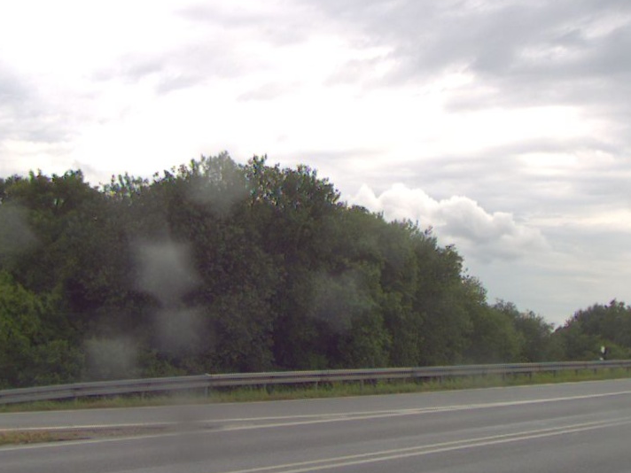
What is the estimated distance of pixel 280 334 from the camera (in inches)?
1719

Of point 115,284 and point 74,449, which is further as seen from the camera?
point 115,284

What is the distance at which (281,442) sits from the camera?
11.8 metres

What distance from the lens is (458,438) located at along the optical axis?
1243 centimetres

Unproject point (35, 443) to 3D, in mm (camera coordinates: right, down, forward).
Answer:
(-3776, 2661, 11246)

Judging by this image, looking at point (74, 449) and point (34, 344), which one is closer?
point (74, 449)

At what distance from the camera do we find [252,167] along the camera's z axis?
41.1 meters

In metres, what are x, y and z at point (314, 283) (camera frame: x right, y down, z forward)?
(-0.12, 2.03, 38.96)

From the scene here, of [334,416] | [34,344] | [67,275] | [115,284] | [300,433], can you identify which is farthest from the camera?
[67,275]

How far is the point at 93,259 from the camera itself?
3416 centimetres

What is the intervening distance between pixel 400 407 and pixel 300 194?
24.4 meters

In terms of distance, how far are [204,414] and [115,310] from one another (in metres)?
19.4

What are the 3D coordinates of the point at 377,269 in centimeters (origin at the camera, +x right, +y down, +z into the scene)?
(312, 171, 4688)

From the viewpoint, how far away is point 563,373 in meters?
35.4

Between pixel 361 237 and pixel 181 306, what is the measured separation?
39.9 ft

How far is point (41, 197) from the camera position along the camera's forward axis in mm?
35796

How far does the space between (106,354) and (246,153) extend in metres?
15.0

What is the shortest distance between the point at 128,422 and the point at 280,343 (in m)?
29.9

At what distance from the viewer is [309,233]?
40.6 meters

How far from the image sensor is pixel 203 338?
36810mm

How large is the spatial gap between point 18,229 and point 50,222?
1.44 m

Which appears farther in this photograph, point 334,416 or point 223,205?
point 223,205

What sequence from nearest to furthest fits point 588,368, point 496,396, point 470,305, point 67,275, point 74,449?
point 74,449 → point 496,396 → point 588,368 → point 67,275 → point 470,305
